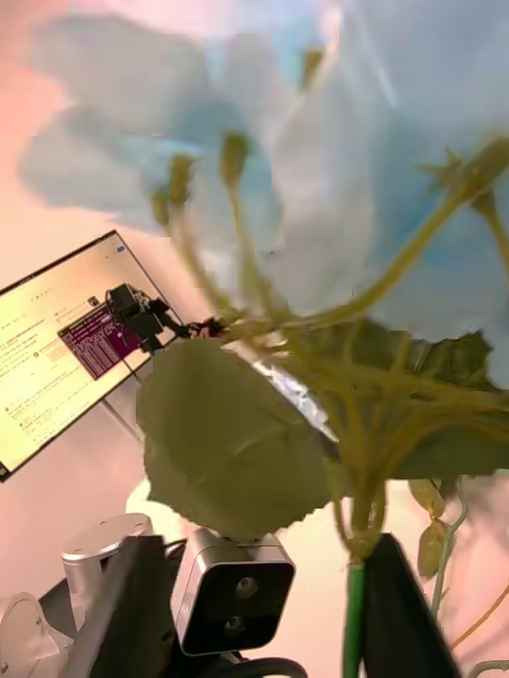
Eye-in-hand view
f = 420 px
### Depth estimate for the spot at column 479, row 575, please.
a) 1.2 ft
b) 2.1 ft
a) 1.2 ft

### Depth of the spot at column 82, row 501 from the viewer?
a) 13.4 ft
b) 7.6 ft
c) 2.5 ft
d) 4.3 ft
b) 7.6 ft

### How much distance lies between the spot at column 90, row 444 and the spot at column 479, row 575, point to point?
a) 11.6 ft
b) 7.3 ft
b) 7.3 ft

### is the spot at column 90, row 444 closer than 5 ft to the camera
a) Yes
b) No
b) No

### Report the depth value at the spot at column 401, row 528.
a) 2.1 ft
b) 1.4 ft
b) 1.4 ft

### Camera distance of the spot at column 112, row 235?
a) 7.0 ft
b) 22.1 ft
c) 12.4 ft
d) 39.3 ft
a) 7.0 ft

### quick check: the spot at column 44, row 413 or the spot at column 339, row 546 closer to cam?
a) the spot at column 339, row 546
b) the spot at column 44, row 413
a) the spot at column 339, row 546

